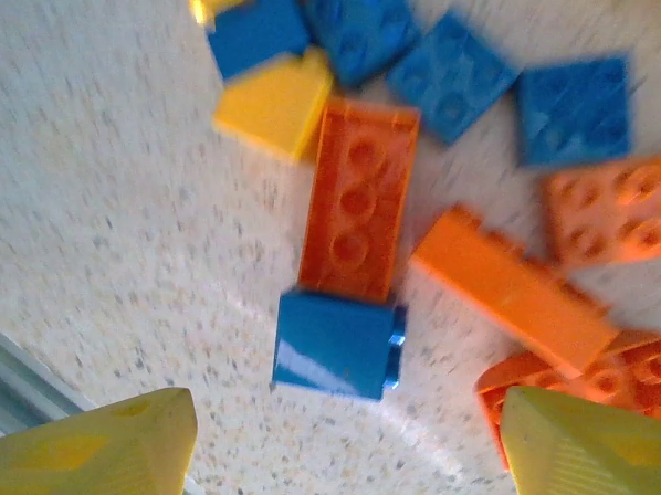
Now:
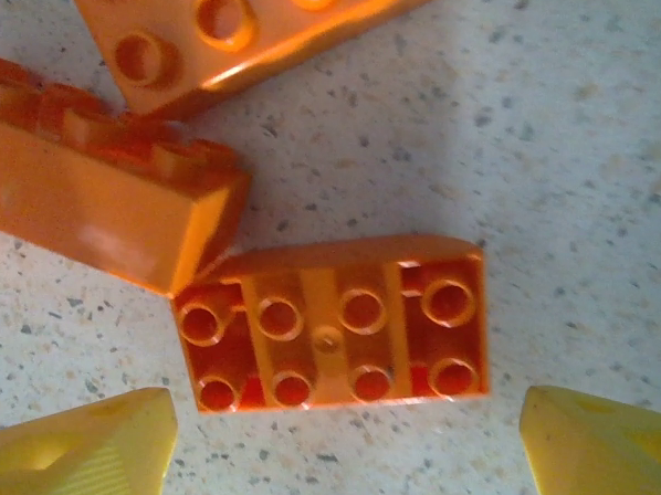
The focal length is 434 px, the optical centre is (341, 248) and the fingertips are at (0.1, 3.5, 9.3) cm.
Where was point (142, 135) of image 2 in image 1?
[565, 281]
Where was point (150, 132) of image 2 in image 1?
[566, 279]
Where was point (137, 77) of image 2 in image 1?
[575, 248]
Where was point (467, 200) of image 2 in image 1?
out of view
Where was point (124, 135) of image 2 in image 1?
[559, 278]
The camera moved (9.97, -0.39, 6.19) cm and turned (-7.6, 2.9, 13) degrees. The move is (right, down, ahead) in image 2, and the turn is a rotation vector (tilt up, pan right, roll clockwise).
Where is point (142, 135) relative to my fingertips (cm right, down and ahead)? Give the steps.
In image 1: (565, 281)
Lens distortion: small
Without the rotation = (565, 281) rotated by (7.6, -2.9, -13) degrees = (534, 176)
Disparity in x = 534 − 142 = 392 px
Pixels from centre = 534 − 341 = 193 px
Depth = (focal length × move right − pixels from centre × move ahead) ÷ disparity = (434 × 9.97 − 193 × 6.19) ÷ 392 = (4326.98 − 1194.67) ÷ 392 = 3132.31 ÷ 392 = 8.0 cm
Right of the camera = (x − centre x) × depth ÷ focal length = (142 − 341) × 8.0 ÷ 434 = -3.7 cm
Down from the camera = (y − centre y) × depth ÷ focal length = (135 − 248) × 8.0 ÷ 434 = -2.1 cm
Offset = (right, down, depth) − fingertips = (-3.7, -2.1, 8.0) − (0.1, 3.5, 9.3) = (-3.8, -5.6, -1.3) cm
Is that point where the fingertips would close? no
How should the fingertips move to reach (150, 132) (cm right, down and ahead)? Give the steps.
In image 1: (566, 279)
Lens distortion: small
Without the rotation = (566, 279) rotated by (7.6, -2.9, -13) degrees = (535, 174)
Disparity in x = 535 − 150 = 385 px
Pixels from centre = 535 − 341 = 194 px
Depth = (focal length × move right − pixels from centre × move ahead) ÷ disparity = (434 × 9.97 − 194 × 6.19) ÷ 385 = (4326.98 − 1200.86) ÷ 385 = 3126.12 ÷ 385 = 8.1 cm
Right of the camera = (x − centre x) × depth ÷ focal length = (150 − 341) × 8.1 ÷ 434 = -3.6 cm
Down from the camera = (y − centre y) × depth ÷ focal length = (132 − 248) × 8.1 ÷ 434 = -2.2 cm
Offset = (right, down, depth) − fingertips = (-3.6, -2.2, 8.1) − (0.1, 3.5, 9.3) = (-3.7, -5.7, -1.2) cm
Is that point where the fingertips would close? no
